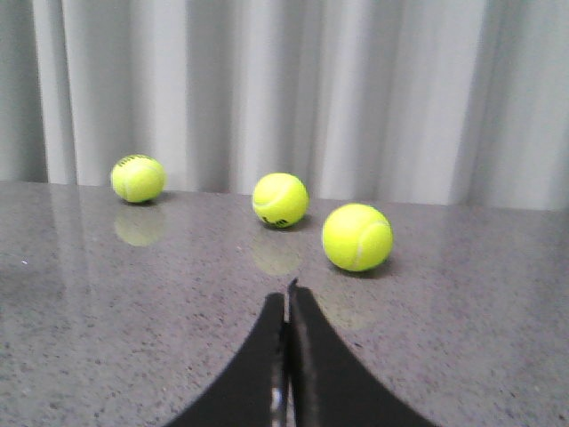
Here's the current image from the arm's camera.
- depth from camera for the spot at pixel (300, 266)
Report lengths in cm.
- 43.7cm
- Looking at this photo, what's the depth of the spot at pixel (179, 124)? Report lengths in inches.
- 25.3in
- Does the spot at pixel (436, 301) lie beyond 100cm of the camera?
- no
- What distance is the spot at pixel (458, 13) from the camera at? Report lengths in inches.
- 23.3in
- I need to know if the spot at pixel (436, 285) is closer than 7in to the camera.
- no
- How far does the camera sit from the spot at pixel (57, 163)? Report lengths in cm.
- 67.4cm
